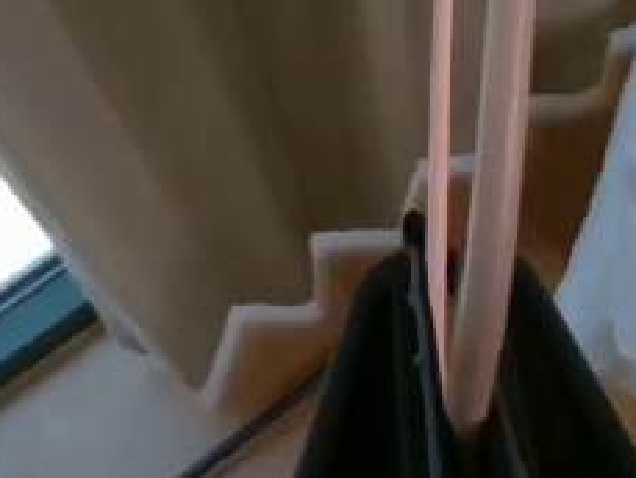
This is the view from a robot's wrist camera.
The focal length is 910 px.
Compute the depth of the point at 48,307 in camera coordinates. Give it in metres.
about 1.35 m
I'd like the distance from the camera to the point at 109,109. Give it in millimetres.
about 934 mm
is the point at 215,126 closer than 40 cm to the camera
no
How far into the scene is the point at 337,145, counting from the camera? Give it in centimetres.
about 113 cm
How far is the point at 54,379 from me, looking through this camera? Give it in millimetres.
about 1348 mm
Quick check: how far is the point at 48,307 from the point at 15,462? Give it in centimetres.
about 23 cm
